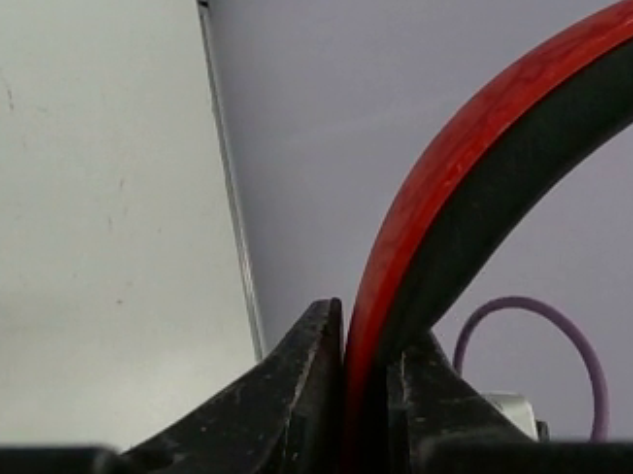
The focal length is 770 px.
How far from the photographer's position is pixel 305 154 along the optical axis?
2.940 ft

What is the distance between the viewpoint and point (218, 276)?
0.819 m

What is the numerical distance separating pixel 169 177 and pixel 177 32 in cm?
17.0

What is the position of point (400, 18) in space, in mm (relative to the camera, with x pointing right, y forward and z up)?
(94, 838, 242)

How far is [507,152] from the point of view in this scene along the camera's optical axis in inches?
4.16

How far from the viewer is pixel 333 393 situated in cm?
11.8

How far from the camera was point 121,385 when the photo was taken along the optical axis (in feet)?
2.196

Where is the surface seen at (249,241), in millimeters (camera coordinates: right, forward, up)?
(-79, 933, -6)

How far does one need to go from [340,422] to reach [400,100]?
749 mm

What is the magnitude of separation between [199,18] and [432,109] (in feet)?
0.962

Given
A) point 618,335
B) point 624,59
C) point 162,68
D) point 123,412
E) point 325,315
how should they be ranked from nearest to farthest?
point 624,59 < point 325,315 < point 123,412 < point 618,335 < point 162,68

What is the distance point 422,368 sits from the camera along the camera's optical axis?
0.104 meters

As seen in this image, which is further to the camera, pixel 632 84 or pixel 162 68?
pixel 162 68

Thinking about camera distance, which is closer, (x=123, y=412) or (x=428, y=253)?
(x=428, y=253)

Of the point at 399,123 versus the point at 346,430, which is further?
the point at 399,123

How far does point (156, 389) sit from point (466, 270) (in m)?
0.629

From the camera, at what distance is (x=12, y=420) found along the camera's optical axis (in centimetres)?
57.0

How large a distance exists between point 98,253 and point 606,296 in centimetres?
48.7

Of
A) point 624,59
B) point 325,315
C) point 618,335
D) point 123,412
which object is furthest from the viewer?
point 618,335

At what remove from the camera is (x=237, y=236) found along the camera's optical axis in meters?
0.872

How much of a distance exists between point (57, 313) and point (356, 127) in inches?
15.49

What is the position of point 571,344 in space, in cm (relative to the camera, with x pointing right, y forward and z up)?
(26.3, 76.3, -11.1)

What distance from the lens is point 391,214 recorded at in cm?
11.8
